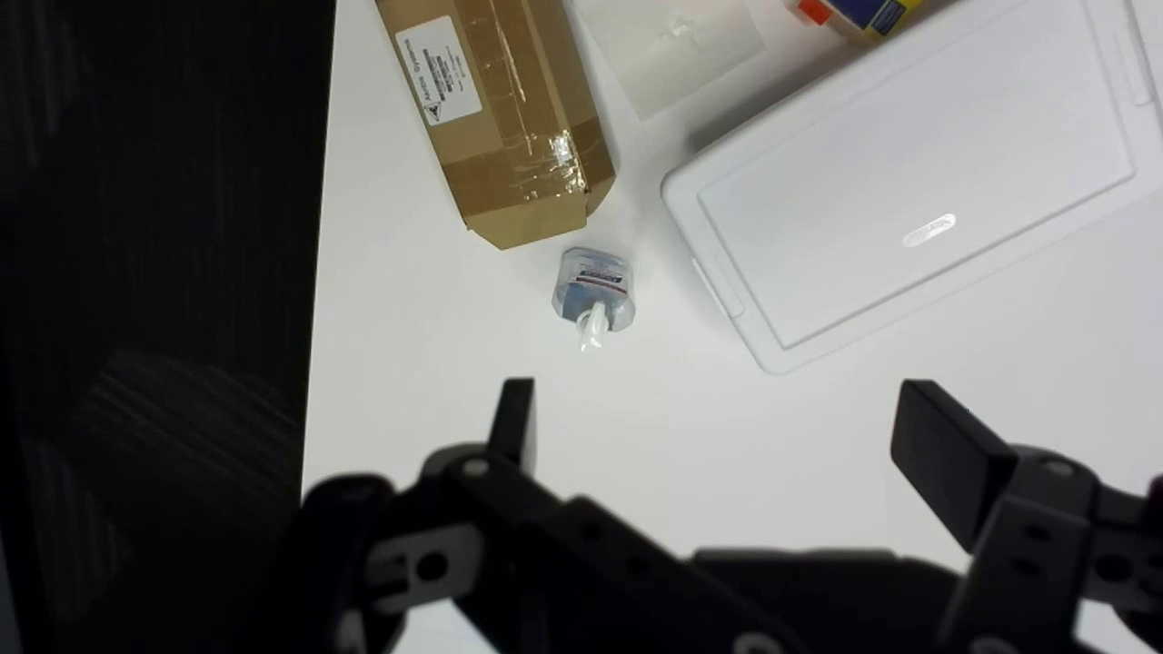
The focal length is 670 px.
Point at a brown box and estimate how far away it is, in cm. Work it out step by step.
Position in the image: (509, 99)
Edge pixels: (426, 130), (588, 80)
Apparent size = √((588 − 426)² + (130 − 80)²) = 170 px
Physical size ≈ 14.4 cm
Depth = focal length × physical size ÷ apparent size = 670 × 14.4 ÷ 170 = 56.8 cm
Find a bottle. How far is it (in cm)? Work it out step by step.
Position in the image: (594, 286)
Edge pixels: (555, 292), (634, 311)
Apparent size = √((634 − 555)² + (311 − 292)²) = 81 px
Physical size ≈ 7.2 cm
Depth = focal length × physical size ÷ apparent size = 670 × 7.2 ÷ 81 = 59.6 cm
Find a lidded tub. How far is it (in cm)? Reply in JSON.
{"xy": [909, 183], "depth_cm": 50.8}
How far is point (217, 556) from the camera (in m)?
1.849
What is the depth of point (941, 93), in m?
0.481
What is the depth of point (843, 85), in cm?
48.0
